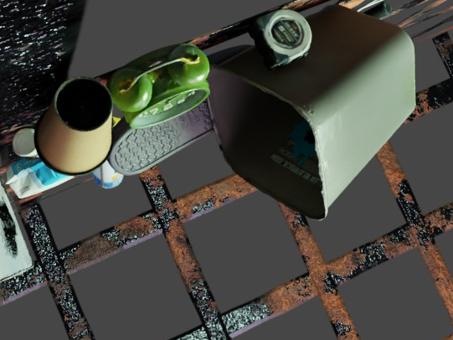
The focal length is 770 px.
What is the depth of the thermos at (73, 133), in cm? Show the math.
Edges: (74, 78), (74, 176)
True span across the view ≈ 10.8 cm
Span in the image = 176 − 78 = 98 px
Depth = focal length × true span ÷ span in the image = 770 × 10.8 ÷ 98 = 84.9 cm
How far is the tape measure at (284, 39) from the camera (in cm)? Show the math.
Edges: (256, 48), (309, 23)
True span across the view ≈ 6.9 cm
Span in the image = √((309 − 256)² + (48 − 23)²) = 59 px
Depth = focal length × true span ÷ span in the image = 770 × 6.9 ÷ 59 = 90.1 cm
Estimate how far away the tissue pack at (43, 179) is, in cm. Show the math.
Edges: (18, 198), (72, 176)
True span across the view ≈ 9.6 cm
Span in the image = √((72 − 18)² + (198 − 176)²) = 58 px
Depth = focal length × true span ÷ span in the image = 770 × 9.6 ÷ 58 = 127.4 cm
